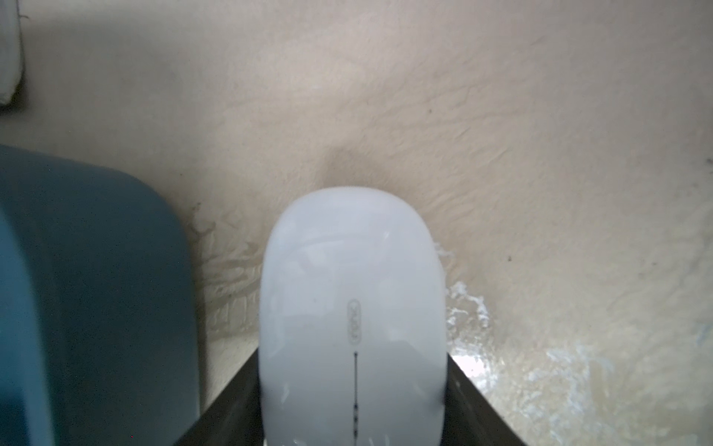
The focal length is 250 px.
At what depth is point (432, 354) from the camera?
7.0cm

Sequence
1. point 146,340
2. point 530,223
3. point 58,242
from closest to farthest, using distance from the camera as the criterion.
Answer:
point 58,242 → point 146,340 → point 530,223

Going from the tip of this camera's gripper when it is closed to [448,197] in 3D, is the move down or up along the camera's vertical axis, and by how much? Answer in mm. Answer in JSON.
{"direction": "up", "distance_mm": 60}

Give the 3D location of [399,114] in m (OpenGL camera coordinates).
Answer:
(0.020, 0.042, -0.108)

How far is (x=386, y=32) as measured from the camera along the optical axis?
0.11 metres

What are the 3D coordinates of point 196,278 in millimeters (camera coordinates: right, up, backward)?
(-75, -26, -121)

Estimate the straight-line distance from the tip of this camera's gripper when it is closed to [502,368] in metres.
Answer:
0.07

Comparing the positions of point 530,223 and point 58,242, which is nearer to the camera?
point 58,242

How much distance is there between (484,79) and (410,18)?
0.04 metres

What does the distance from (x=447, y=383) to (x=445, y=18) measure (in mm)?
127

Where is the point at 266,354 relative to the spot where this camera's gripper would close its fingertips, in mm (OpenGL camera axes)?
(-25, 16, 25)

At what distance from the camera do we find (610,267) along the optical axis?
0.10 metres

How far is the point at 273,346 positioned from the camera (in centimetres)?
6.9

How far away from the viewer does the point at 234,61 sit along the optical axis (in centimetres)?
11.3

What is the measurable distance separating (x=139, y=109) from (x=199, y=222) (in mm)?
57

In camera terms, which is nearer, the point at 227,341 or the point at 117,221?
the point at 117,221

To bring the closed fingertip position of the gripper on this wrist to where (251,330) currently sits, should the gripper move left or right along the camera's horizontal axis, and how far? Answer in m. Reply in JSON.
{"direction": "left", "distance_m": 0.049}

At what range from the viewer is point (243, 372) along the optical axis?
0.250 ft

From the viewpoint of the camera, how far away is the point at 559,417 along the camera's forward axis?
0.11m

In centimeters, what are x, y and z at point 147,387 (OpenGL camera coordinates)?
(-7.0, -5.3, -8.5)

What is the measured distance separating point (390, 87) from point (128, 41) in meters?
0.12

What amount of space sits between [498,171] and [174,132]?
0.480 ft

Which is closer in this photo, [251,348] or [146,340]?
[146,340]

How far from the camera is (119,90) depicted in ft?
0.39

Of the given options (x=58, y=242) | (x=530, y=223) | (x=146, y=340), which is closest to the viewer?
(x=58, y=242)

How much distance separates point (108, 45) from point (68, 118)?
0.04m

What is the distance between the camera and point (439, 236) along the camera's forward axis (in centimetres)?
10.9
